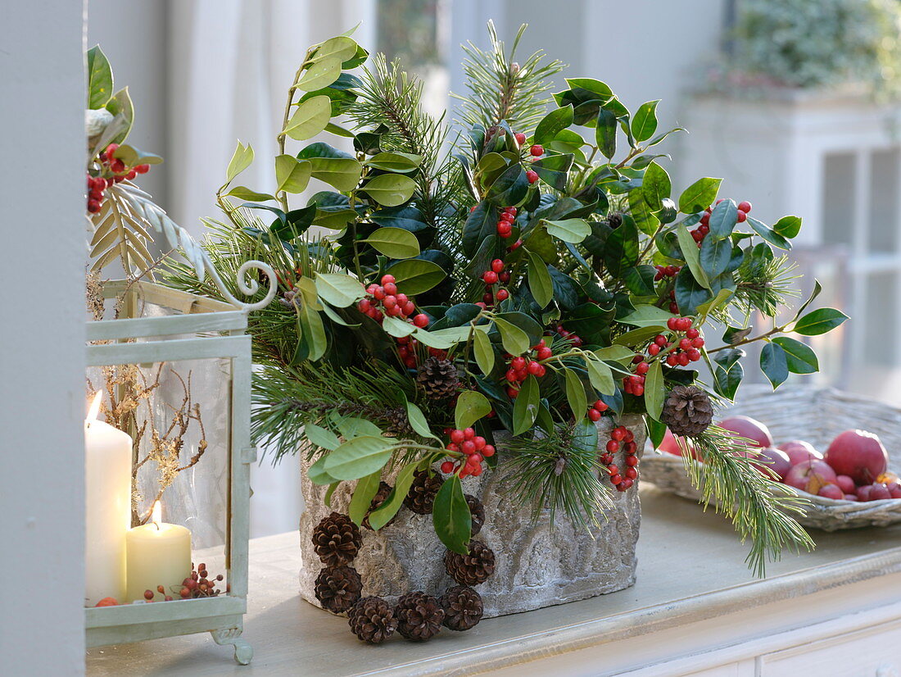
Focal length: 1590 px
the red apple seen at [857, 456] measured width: 0.06 m
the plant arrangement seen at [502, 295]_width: 0.51 m
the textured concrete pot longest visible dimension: 0.29 m
